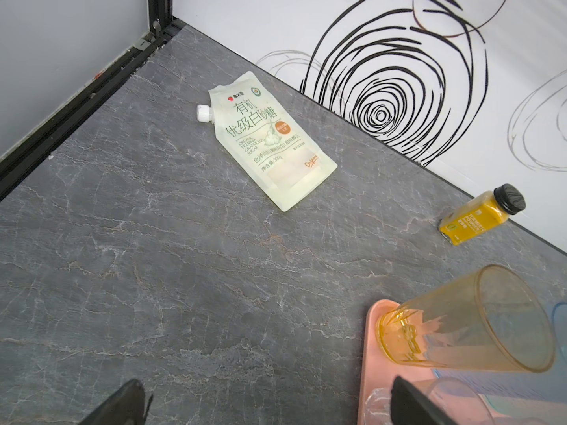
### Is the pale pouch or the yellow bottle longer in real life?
the pale pouch

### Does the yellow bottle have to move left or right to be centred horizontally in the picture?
left

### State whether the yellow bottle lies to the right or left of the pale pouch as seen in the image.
right

